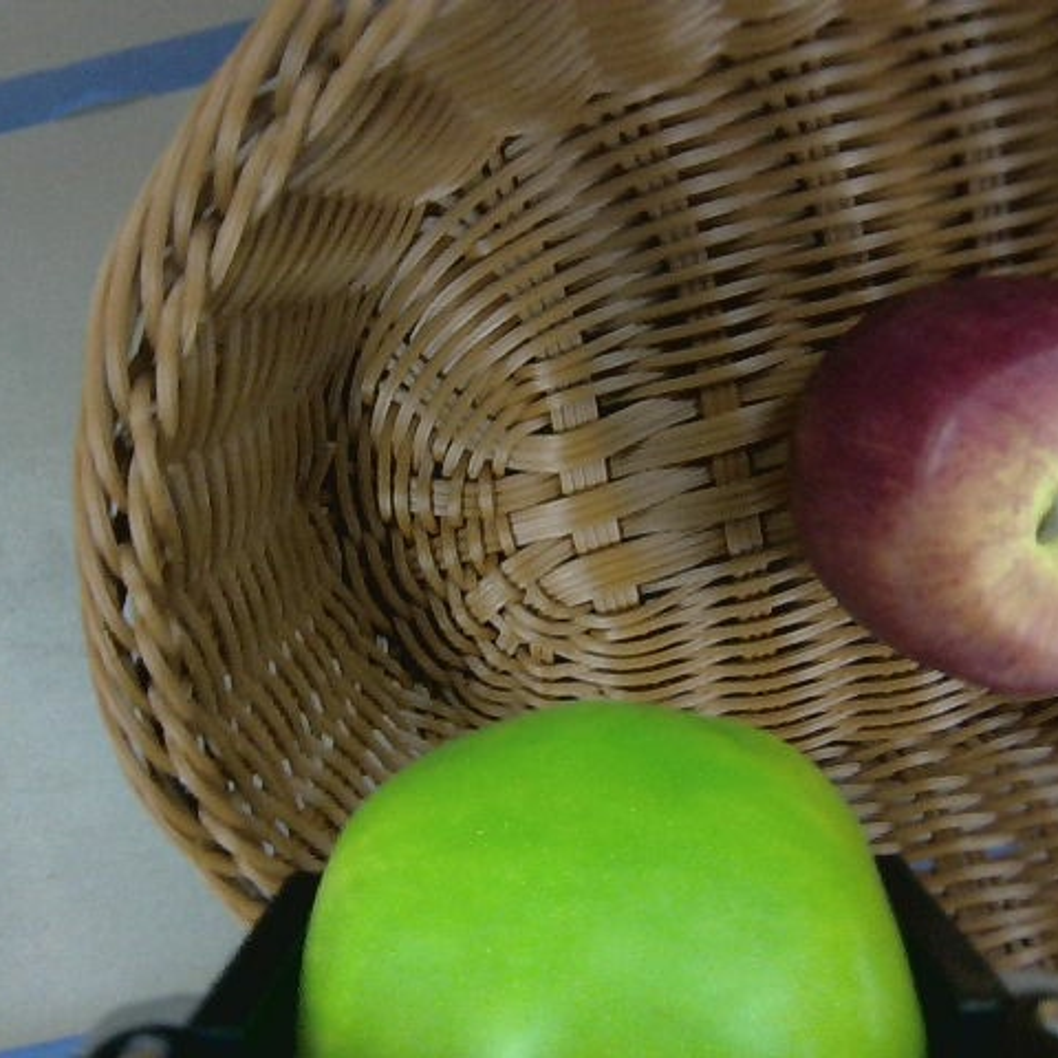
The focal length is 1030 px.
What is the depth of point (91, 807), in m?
0.263
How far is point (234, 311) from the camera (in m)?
0.174
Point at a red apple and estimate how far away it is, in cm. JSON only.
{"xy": [1001, 439], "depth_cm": 16.9}
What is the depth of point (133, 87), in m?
0.210
